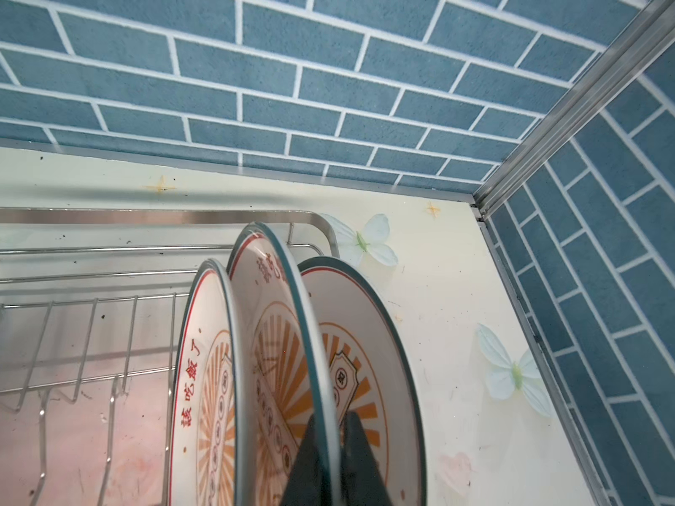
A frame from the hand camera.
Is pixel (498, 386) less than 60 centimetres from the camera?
yes
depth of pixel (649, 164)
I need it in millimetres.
337 millimetres
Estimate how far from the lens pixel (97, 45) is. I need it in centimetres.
27.7 centimetres
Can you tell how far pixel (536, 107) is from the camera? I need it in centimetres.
40.8 centimetres
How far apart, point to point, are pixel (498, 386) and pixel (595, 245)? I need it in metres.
0.220 metres
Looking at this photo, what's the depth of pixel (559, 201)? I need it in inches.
16.8 inches
